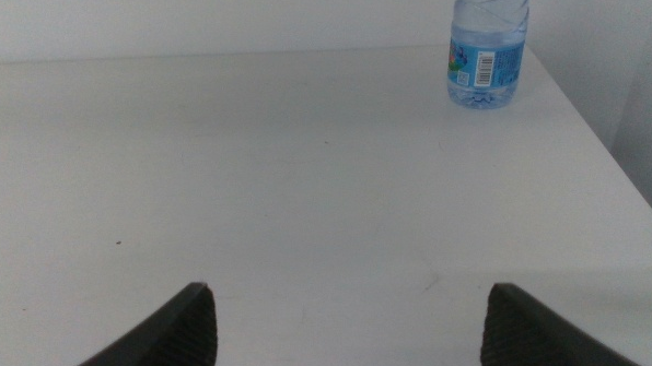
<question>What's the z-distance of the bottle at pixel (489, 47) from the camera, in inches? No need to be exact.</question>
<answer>17 inches</answer>
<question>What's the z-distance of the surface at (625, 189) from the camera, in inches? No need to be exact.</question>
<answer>14 inches</answer>
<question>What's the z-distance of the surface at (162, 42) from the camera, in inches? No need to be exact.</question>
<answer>25 inches</answer>
